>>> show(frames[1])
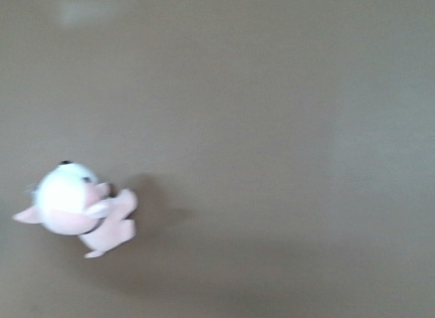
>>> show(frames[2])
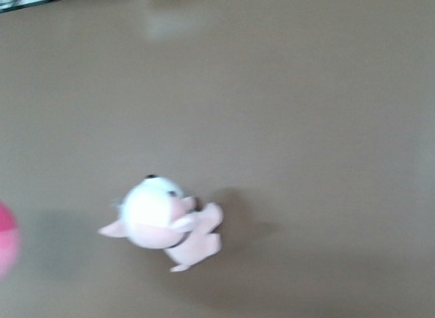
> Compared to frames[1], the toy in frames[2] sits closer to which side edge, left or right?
right
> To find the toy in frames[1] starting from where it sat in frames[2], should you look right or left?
left
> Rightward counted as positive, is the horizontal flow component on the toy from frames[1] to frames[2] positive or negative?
positive
